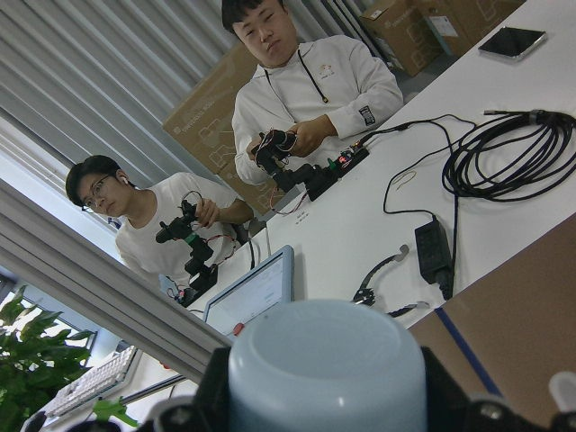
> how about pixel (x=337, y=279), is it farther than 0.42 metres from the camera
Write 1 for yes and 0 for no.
1
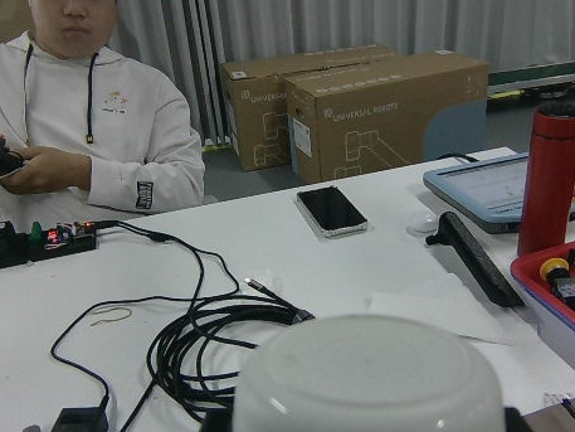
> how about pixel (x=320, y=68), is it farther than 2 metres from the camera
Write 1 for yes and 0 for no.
1
